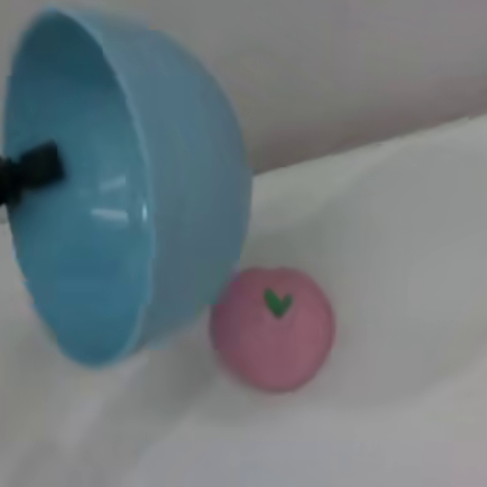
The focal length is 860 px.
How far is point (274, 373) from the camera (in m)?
0.425
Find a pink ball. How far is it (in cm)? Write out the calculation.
Location: (273, 323)
Edge pixels: (240, 378), (308, 276)
Size in pixels = sqrt((308 - 240)^2 + (378 - 276)^2) = 123 px
Actual size: about 6.2 cm
Depth = focal length * actual size / size in pixels = 860 * 6.2 / 123 = 43.3 cm
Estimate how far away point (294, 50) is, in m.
0.553
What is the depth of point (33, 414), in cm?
59.8
